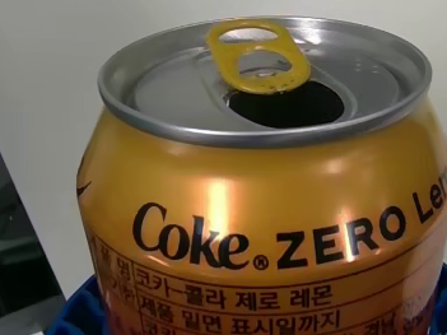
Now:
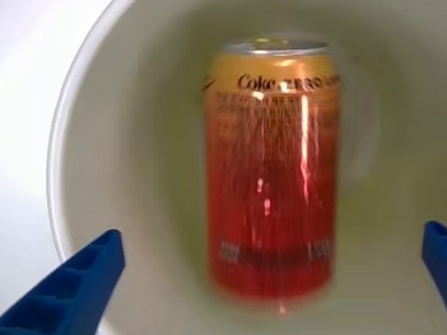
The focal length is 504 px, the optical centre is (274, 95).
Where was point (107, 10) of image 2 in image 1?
out of view
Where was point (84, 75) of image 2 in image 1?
out of view
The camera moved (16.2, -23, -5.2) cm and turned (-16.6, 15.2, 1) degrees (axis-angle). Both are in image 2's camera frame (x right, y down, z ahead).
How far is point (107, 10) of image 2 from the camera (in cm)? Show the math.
Same point in image 1: out of view, so can't triangulate
Depth ~ 18.3 cm
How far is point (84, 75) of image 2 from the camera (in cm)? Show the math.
Same point in image 1: out of view, so can't triangulate
Depth ~ 18.9 cm
